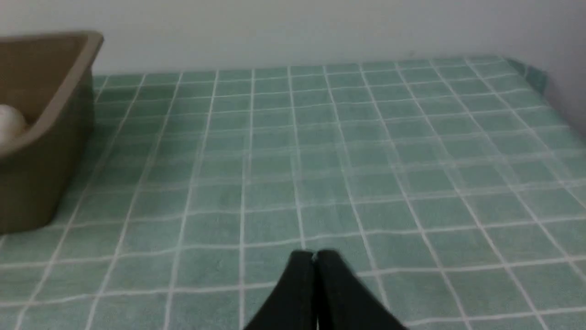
How far is the brown bin at <60, 105> from me, looking through this camera, in inches? No need to be exact.

13 inches

Find the depth of the spot at <71, 246>. I need it in inches. No need to be exact.

13 inches

Check which of the spot at <131, 128> and the spot at <299, 23> is farther from the camera.

the spot at <299, 23>

Which sits further from the lens, the spot at <495, 68> or the spot at <188, 201>?

the spot at <495, 68>

Where along the depth axis is the spot at <458, 71>, counting from the camera, in inches? No need to be exact.

23 inches

Find the distance between the brown bin at <60, 105> and the spot at <71, 246>. I need it in inches. No need to be exact.

4 inches

For this image, is the spot at <190, 99> less than 10 inches away from the camera? True or false?

false

